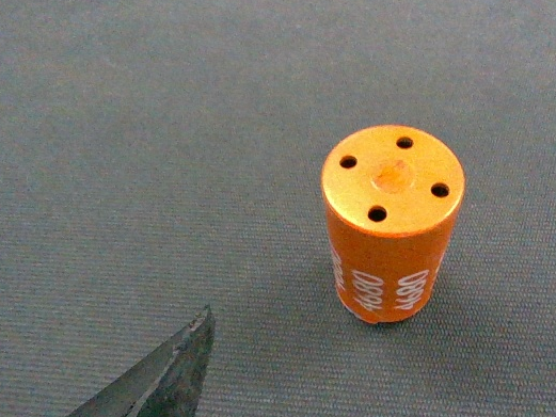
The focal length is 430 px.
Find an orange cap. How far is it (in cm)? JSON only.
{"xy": [393, 181], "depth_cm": 14.0}
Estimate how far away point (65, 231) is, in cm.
23.3
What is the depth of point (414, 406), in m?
0.17
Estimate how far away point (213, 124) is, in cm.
27.7
